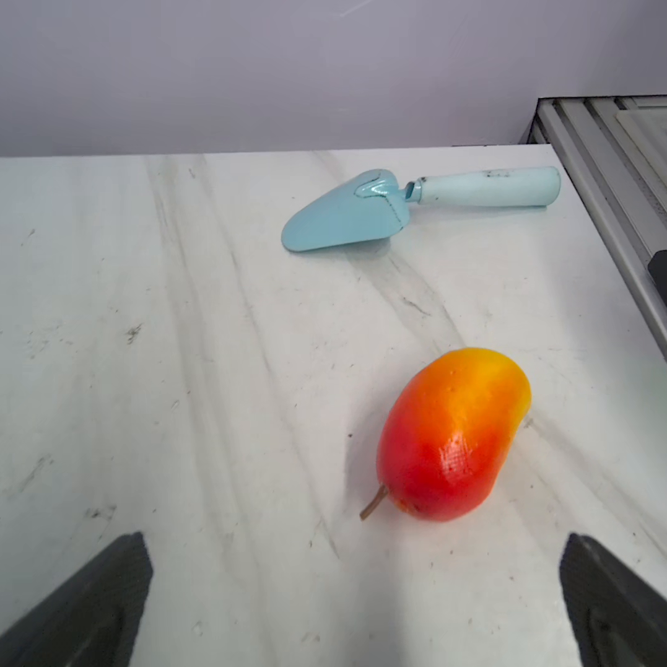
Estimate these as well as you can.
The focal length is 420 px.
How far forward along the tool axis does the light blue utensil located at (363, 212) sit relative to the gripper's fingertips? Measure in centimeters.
The light blue utensil located at (363, 212) is 21.2 centimeters ahead.

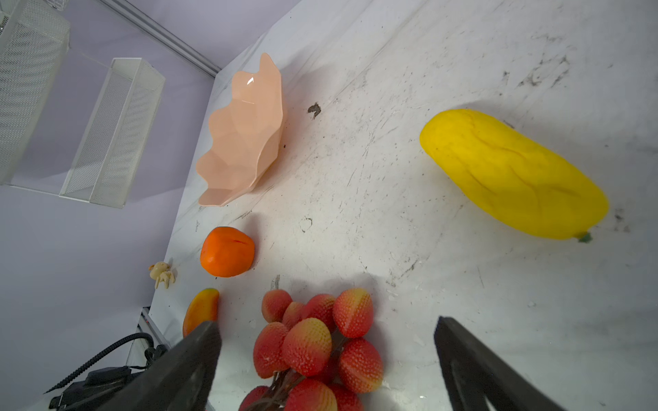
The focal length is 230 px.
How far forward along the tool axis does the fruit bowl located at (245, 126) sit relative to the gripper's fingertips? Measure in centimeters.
The fruit bowl located at (245, 126) is 41.8 centimeters ahead.

